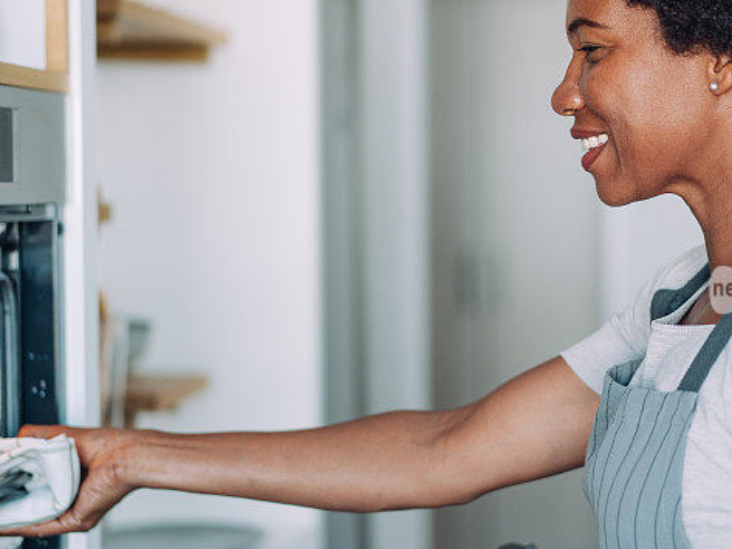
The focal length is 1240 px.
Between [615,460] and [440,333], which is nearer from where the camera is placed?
[615,460]

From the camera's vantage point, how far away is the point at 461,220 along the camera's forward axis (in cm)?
370

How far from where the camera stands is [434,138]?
3.68 meters

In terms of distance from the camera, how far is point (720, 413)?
95 cm

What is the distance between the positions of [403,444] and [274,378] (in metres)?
1.10

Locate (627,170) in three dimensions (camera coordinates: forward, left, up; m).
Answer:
(1.11, -0.24, 0.09)

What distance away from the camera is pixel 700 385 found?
993 millimetres

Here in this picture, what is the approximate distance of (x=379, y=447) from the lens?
1.40m

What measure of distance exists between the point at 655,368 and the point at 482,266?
2.60 m

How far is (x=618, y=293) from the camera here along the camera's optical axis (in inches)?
127

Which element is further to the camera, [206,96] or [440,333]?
[440,333]

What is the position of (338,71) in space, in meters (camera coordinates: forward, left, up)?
(2.99, 0.07, 0.49)

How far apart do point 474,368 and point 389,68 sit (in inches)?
38.0

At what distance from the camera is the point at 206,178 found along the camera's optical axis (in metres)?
2.50

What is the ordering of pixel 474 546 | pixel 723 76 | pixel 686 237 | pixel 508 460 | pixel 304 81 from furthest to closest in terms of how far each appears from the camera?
pixel 474 546, pixel 686 237, pixel 304 81, pixel 508 460, pixel 723 76

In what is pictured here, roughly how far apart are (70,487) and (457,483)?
427 mm

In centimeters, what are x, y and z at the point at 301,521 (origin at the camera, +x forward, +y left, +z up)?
(248, 13, -49)

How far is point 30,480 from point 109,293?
1385 mm

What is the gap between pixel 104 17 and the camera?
6.57 ft

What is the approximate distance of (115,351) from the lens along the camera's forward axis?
2.12 meters

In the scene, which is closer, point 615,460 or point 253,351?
point 615,460

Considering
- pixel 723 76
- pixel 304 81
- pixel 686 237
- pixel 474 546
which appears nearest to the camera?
pixel 723 76

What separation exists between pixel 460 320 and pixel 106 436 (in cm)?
253
